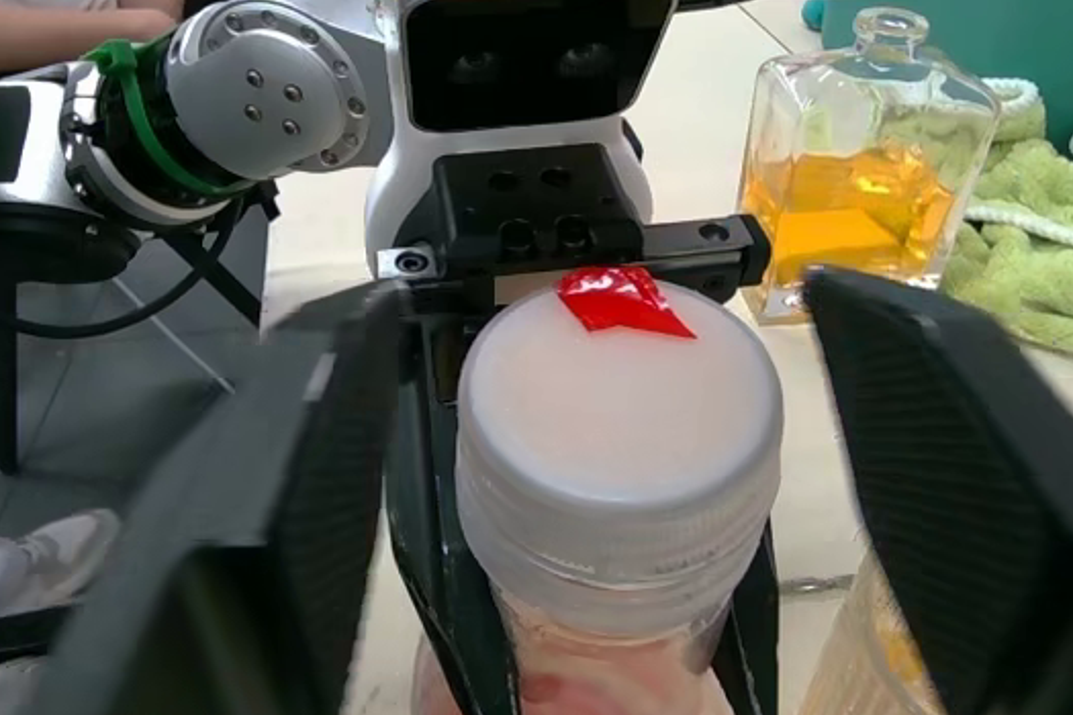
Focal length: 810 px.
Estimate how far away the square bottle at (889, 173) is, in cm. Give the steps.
Real size ≈ 10.0 cm
Endpoints: (744, 151), (972, 187)
Apparent size = √((972 - 744)² + (187 - 151)²) = 231 px
Depth = focal length × real size / apparent size = 810 × 10.0 / 231 = 35.1 cm
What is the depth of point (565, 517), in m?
0.085
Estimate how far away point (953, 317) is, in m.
0.078
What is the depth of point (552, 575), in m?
0.090
